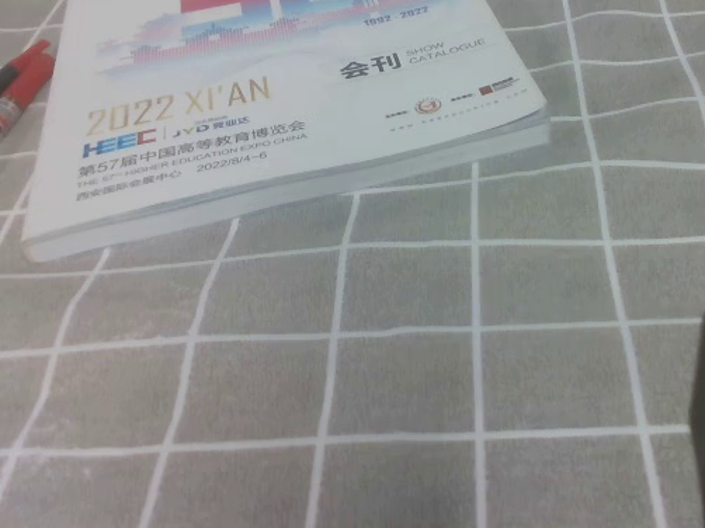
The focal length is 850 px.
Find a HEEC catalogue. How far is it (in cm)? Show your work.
Location: (281, 66)
Edge pixels: (48, 101), (484, 0)
Size in the image = sqrt((484 - 48)^2 + (101 - 0)^2) = 448 px
Physical size: about 20.1 cm
Depth = focal length * physical size / size in the image = 850 * 20.1 / 448 = 38.1 cm
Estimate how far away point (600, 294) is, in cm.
27.6
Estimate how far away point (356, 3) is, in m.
0.406
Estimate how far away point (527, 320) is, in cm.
27.1
